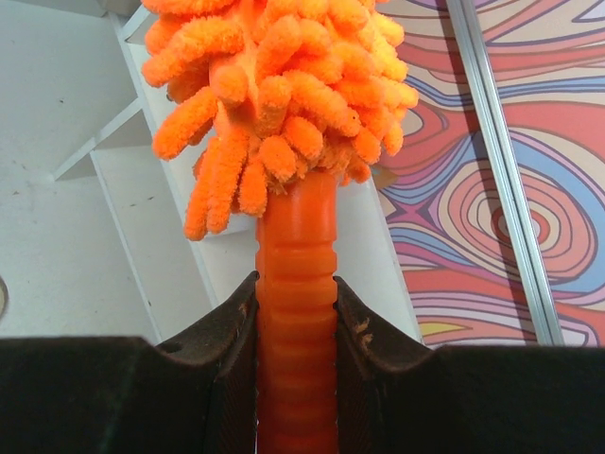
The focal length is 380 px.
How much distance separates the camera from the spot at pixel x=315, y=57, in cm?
9.0 cm

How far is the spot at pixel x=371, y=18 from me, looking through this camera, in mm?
105 mm

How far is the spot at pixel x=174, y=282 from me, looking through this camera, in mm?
452 mm

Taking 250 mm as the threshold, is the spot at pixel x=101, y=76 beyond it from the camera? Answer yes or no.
yes

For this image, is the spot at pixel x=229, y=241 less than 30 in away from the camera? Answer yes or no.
yes

